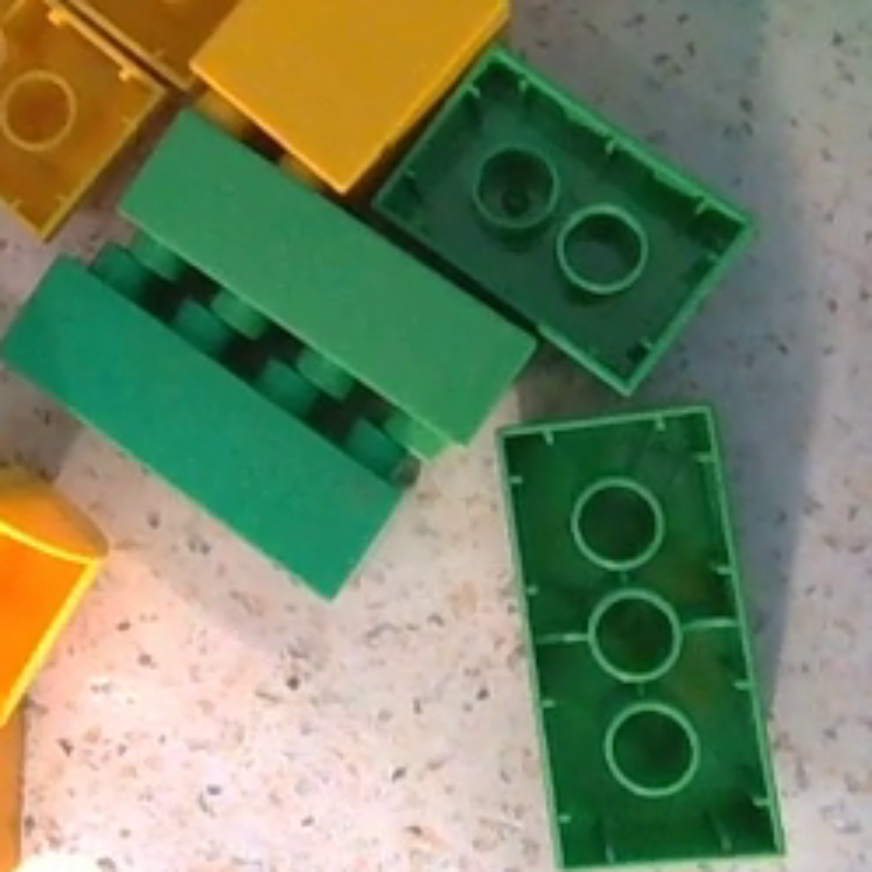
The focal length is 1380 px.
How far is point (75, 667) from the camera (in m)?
0.233
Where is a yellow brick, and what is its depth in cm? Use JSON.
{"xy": [369, 19], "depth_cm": 20.5}
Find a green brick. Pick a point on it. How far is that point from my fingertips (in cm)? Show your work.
Where the fingertips would meet: pixel (288, 761), depth ≈ 9.3 cm
Green brick: pixel (656, 737), depth ≈ 19.8 cm
Forward = object depth - fingertip depth = 19.8 - 9.3 = 10.5 cm
Right of the fingertips ≈ 5.5 cm
Down from the fingertips ≈ 3.6 cm
Total distance = √(forward² + right² + down²) = √(10.5² + 5.5² + 3.6²) = 12.4 cm
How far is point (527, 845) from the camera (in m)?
0.216
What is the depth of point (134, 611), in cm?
23.2
